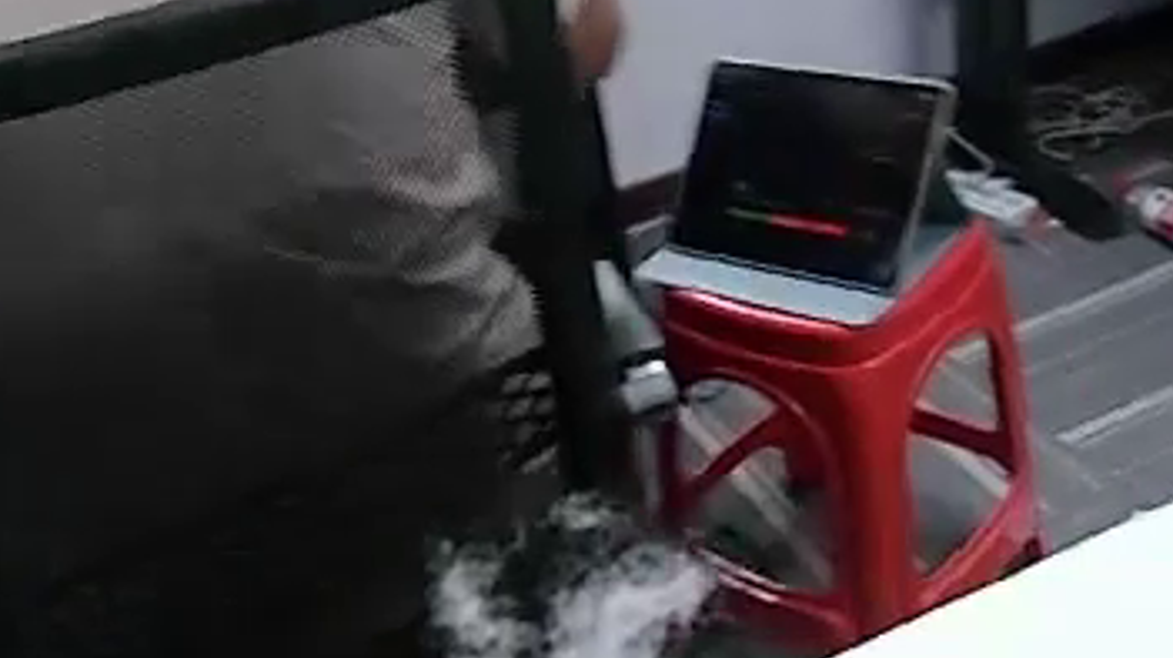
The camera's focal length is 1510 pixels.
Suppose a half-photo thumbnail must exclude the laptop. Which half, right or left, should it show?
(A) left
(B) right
A

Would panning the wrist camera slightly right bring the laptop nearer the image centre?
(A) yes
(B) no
A

